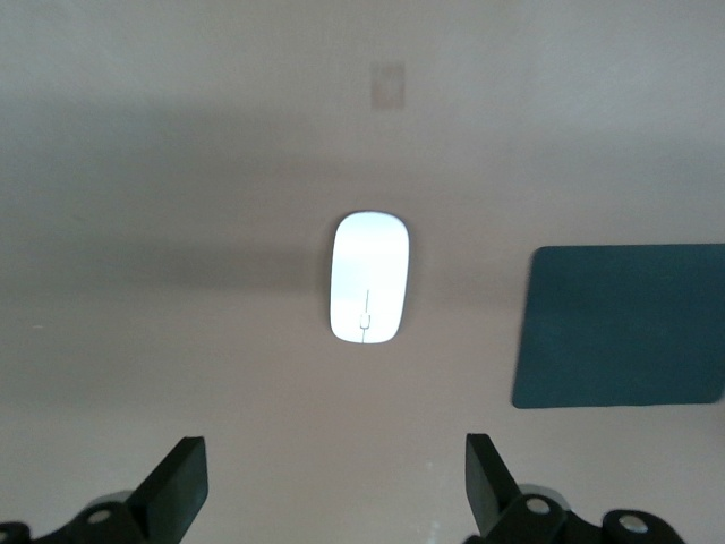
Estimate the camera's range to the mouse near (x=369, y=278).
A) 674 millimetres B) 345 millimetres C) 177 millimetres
B)
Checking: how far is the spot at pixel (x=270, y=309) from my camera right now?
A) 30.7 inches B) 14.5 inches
B)
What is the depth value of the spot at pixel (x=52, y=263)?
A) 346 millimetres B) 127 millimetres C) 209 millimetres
A)
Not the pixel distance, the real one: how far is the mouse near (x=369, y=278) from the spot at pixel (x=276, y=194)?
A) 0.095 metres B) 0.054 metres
A)
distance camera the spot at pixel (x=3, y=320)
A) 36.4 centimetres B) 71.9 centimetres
A)
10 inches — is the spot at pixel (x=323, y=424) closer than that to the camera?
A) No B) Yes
A)
